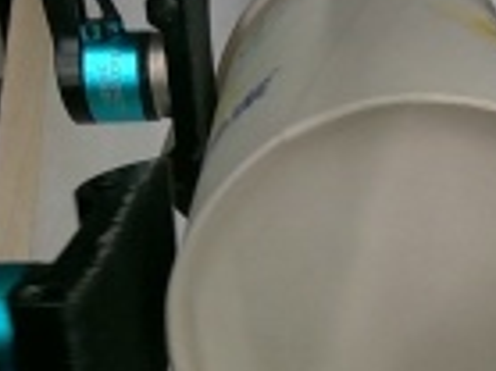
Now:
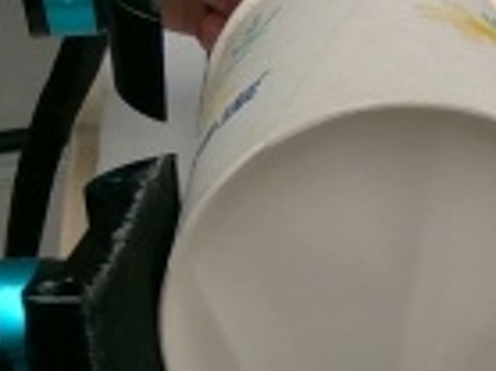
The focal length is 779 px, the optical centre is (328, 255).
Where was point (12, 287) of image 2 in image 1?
on the gripper
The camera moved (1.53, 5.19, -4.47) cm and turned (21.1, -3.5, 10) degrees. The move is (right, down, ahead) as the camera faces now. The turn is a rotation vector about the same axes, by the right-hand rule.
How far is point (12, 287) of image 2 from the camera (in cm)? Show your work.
In image 1: it moves with the camera, so can't triangulate
Depth by eye: about 7.7 cm
